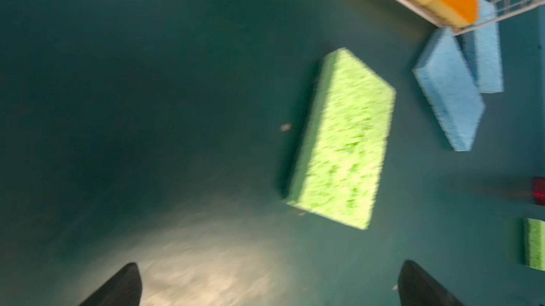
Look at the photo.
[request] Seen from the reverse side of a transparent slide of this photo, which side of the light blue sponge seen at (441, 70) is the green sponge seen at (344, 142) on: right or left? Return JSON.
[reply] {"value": "right"}
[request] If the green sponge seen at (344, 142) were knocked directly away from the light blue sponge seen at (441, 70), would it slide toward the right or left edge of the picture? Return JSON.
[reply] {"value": "left"}
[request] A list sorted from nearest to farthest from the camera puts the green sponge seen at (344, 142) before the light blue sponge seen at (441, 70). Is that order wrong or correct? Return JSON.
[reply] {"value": "correct"}
